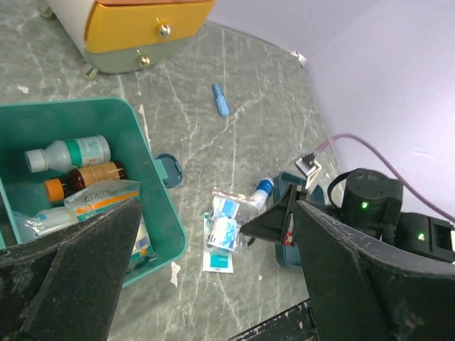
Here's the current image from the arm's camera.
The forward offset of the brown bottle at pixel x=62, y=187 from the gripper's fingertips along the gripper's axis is 5 inches.
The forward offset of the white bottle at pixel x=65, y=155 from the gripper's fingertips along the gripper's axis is 7 inches.
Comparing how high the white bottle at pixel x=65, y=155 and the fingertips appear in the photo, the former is higher.
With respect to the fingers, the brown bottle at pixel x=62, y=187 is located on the left.
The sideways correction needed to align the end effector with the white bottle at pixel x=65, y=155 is 9 inches left.
